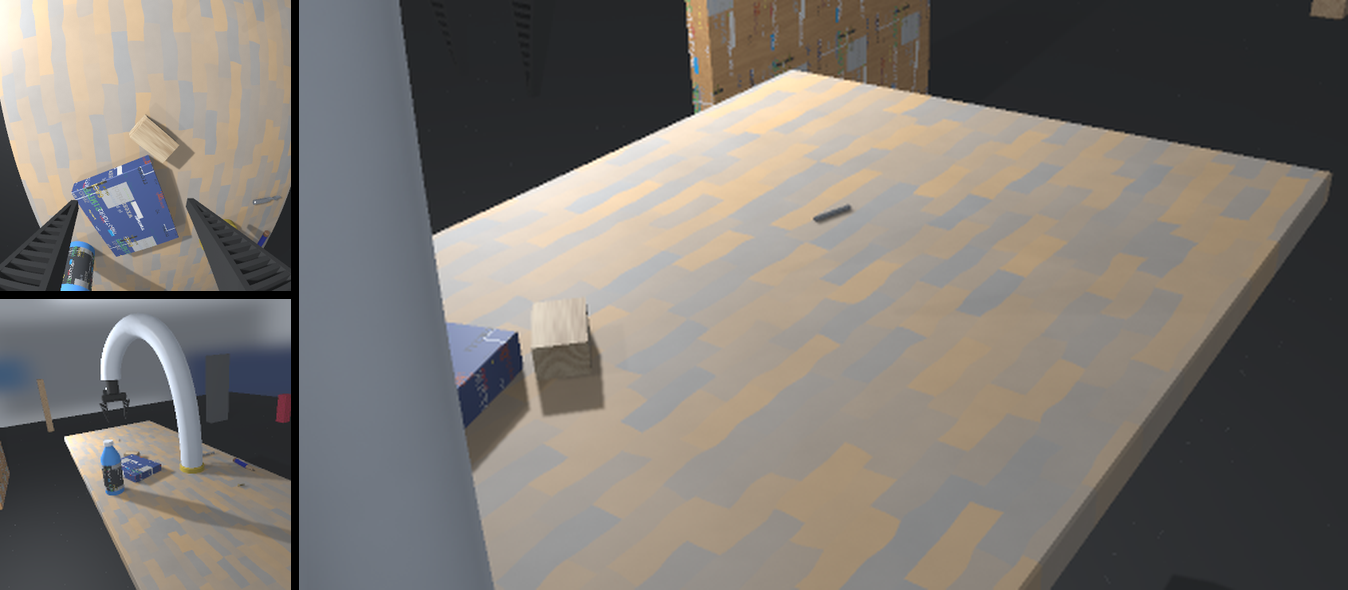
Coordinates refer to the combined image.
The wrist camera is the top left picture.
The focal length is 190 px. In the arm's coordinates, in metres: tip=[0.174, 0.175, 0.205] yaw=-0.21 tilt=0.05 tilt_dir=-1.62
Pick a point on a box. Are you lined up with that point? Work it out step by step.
Box: at (127, 206)
Spot straight below the gripper: (123, 128)
Offset right in the picture ≈ 0.006 m
Offset up in the picture ≈ -0.116 m
Picture right, in the arm's axes = (cos(yaw), sin(yaw)) = (cos(-0.21), sin(-0.21)) = (0.978, -0.208)
Picture up, in the arm's axes = (-sin(yaw), cos(yaw)) = (0.208, 0.978)
Move = offset right * picture right + offset up * picture up = 0.006 * (0.978, -0.208) + (-0.116) * (0.208, 0.978) = (-0.018, -0.115) m
Goal = tip + move = (0.174, 0.175) + (-0.018, -0.115) = (0.156, 0.060) m
Distance to move = sqrt((-0.018)^2 + (-0.115)^2) = 0.116 m
Lined up (within 0.02 m)? 0.116 >= 0.02, so no
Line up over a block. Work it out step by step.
Block: at (153, 139)
Spot straight below the gripper: (123, 128)
Offset right in the picture ≈ 0.041 m
Offset up in the picture ≈ -0.008 m
Picture right, in the arm's axes = (cos(yaw), sin(yaw)) = (cos(-0.21), sin(-0.21)) = (0.978, -0.208)
Picture up, in the arm's axes = (-sin(yaw), cos(yaw)) = (0.208, 0.978)
Move = offset right * picture right + offset up * picture up = 0.041 * (0.978, -0.208) + (-0.008) * (0.208, 0.978) = (0.038, -0.016) m
Goal = tip + move = (0.174, 0.175) + (0.038, -0.016) = (0.212, 0.159) m
Distance to move = sqrt(0.038^2 + (-0.016)^2) = 0.041 m
Lined up to begin with (within 0.02 m)? 0.041 >= 0.02, so no
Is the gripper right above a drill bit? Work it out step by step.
Drill bit: at (264, 199)
Spot straight below the gripper: (123, 128)
Offset right in the picture ≈ 0.311 m
Offset up in the picture ≈ -0.146 m
Picture right, in the arm's axes = (cos(yaw), sin(yaw)) = (cos(-0.21), sin(-0.21)) = (0.978, -0.208)
Picture up, in the arm's axes = (-sin(yaw), cos(yaw)) = (0.208, 0.978)
Move = offset right * picture right + offset up * picture up = 0.311 * (0.978, -0.208) + (-0.146) * (0.208, 0.978) = (0.274, -0.207) m
Goal = tip + move = (0.174, 0.175) + (0.274, -0.207) = (0.448, -0.032) m
Distance to move = sqrt(0.274^2 + (-0.207)^2) = 0.343 m
Lined up (within 0.02 m)? 0.343 >= 0.02, so no
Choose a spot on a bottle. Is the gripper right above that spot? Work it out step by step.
Bottle: at (77, 276)
Spot straight below the gripper: (123, 128)
Offset right in the picture ≈ -0.079 m
Offset up in the picture ≈ -0.234 m
Picture right, in the arm's axes = (cos(yaw), sin(yaw)) = (cos(-0.21), sin(-0.21)) = (0.978, -0.208)
Picture up, in the arm's axes = (-sin(yaw), cos(yaw)) = (0.208, 0.978)
Move = offset right * picture right + offset up * picture up = -0.079 * (0.978, -0.208) + (-0.234) * (0.208, 0.978) = (-0.126, -0.212) m
Goal = tip + move = (0.174, 0.175) + (-0.126, -0.212) = (0.048, -0.037) m
Distance to move = sqrt((-0.126)^2 + (-0.212)^2) = 0.247 m
Lined up (within 0.02 m)? 0.247 >= 0.02, so no
